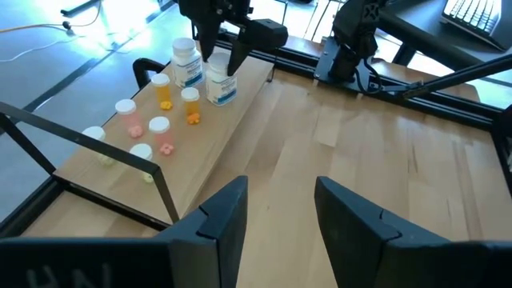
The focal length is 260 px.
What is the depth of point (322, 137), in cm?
51.6
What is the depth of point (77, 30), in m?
2.017
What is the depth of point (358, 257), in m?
0.070
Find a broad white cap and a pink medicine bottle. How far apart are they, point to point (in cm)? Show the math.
Broad white cap: at (189, 92), depth ≈ 39.9 cm
Pink medicine bottle: at (125, 106), depth ≈ 37.0 cm
Difference in the image plane ≈ 8.9 cm
Depth difference = 39.9 − 37.0 = 2.9 cm
Total distance = √(difference in the image plane² + depth difference²) = √(8.9² + 2.9²) = 9.4 cm
